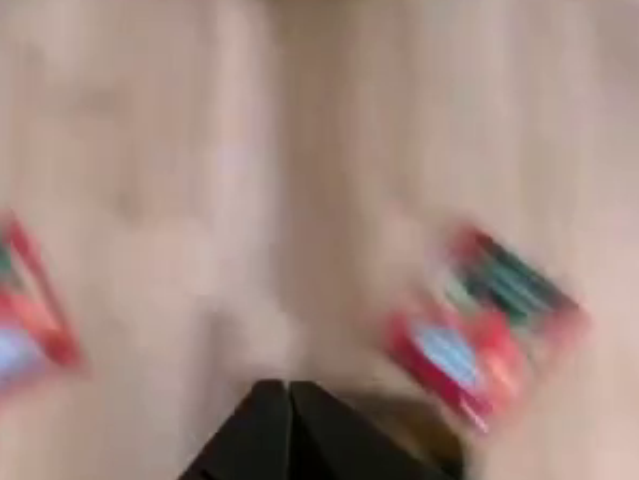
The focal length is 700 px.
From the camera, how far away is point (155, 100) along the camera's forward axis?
345 millimetres

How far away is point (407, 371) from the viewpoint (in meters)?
0.310

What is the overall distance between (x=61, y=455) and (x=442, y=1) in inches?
11.52

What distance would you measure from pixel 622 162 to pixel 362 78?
0.131m

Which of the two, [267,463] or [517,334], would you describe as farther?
[517,334]

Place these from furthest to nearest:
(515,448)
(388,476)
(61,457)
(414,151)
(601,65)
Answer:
(601,65), (414,151), (515,448), (61,457), (388,476)

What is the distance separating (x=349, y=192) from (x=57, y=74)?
15.9cm

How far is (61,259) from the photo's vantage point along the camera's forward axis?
0.311 m

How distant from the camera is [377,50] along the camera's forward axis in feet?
1.204

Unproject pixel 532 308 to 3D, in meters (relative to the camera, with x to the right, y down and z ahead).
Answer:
(0.093, 0.031, 0.323)

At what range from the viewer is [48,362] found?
294mm

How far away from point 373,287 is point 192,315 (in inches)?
3.25

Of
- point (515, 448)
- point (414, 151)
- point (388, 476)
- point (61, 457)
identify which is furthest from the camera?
point (414, 151)

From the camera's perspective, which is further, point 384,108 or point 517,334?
point 384,108

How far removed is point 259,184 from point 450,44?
0.409 ft

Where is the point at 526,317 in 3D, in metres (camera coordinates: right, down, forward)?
(0.090, 0.035, 0.322)

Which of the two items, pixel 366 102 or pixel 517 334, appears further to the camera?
pixel 366 102

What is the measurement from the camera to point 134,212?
32.3 centimetres

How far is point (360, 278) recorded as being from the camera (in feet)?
1.059

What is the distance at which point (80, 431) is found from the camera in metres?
0.285

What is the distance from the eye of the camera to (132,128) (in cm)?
33.9

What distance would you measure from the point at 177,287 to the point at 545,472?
17.7 centimetres

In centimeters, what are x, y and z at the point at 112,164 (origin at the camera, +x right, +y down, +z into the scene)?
(-10.0, -3.6, 33.1)
